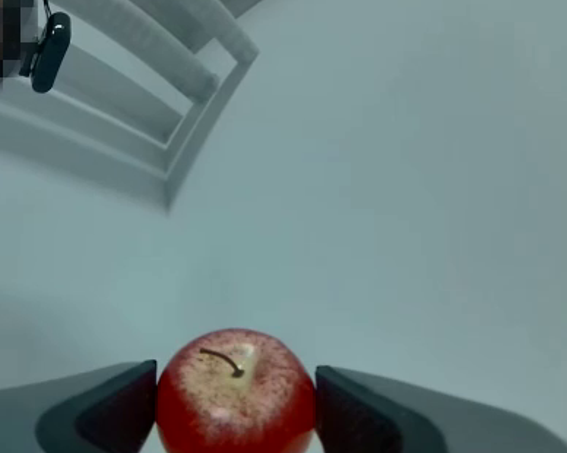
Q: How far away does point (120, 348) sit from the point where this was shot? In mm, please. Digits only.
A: 375
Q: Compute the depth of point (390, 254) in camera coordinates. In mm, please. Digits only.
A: 379
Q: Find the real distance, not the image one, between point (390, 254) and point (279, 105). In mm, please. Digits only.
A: 487
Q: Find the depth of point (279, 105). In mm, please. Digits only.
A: 604
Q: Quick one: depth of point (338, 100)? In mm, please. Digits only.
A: 522
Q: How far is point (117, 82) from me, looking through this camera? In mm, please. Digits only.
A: 620
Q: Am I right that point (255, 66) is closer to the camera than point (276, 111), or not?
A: no
